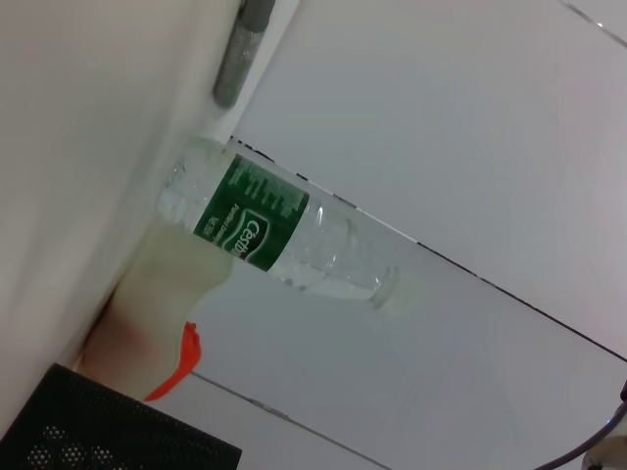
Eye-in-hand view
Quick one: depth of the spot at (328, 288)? 38.3 cm.
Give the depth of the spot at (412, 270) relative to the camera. 91.7 cm.
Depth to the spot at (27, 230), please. 14.4 cm.
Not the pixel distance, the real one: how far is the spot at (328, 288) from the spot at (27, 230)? 25.3 cm.
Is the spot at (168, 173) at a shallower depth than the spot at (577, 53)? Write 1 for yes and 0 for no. 1
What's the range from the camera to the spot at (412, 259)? 93.4 cm.
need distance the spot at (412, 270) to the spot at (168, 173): 62.2 cm.
